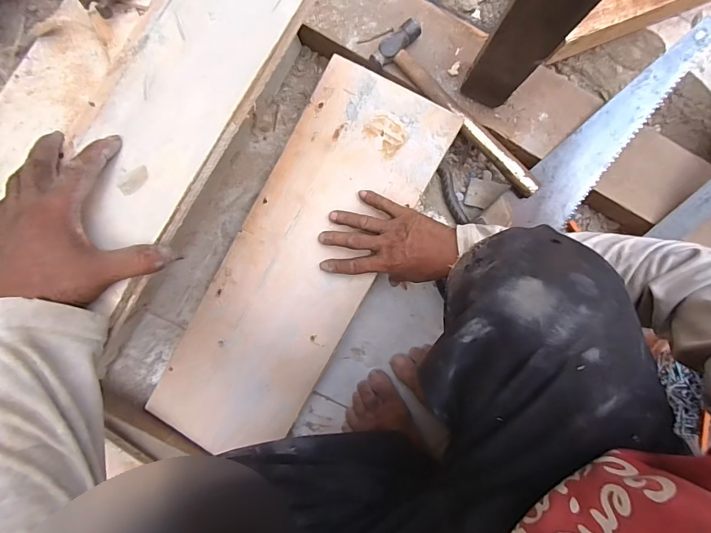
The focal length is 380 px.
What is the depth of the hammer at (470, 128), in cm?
52.3
